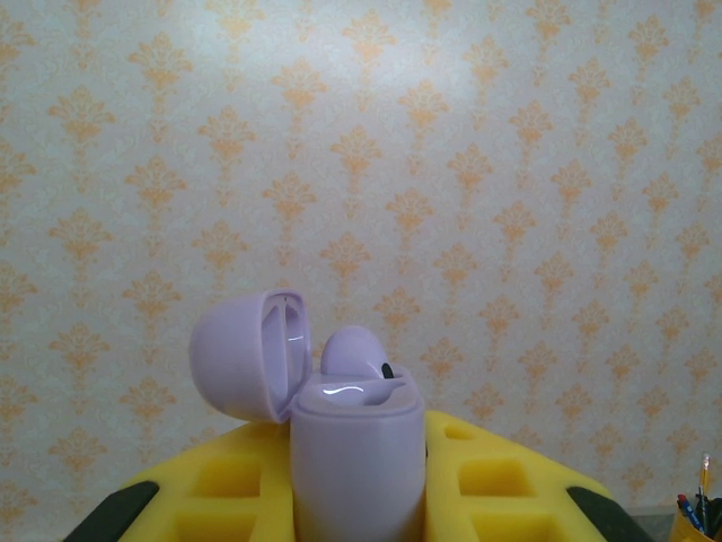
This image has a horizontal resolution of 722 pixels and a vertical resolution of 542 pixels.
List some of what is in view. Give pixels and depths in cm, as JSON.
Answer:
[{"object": "lilac charging case", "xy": [359, 446], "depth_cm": 5.8}]

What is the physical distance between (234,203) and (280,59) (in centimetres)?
16.4

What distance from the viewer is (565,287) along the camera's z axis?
0.600 meters

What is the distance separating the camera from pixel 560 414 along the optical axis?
25.00 inches

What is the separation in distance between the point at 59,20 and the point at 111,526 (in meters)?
0.535

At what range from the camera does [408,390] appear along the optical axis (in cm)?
7.3

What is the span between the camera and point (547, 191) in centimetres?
56.9

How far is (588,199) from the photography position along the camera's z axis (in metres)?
0.583

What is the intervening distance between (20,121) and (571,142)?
2.041 feet

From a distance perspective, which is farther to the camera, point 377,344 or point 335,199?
point 335,199

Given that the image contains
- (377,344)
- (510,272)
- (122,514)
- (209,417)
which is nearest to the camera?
(122,514)

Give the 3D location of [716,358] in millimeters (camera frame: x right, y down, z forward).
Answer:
(557, 133, 678)

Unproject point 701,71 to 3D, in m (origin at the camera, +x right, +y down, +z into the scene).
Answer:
(0.457, -0.265, 0.582)

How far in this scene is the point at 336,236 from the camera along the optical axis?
1.717 feet

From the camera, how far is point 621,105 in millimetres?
568

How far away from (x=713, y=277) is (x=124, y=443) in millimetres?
831

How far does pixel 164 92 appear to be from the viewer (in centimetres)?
45.9
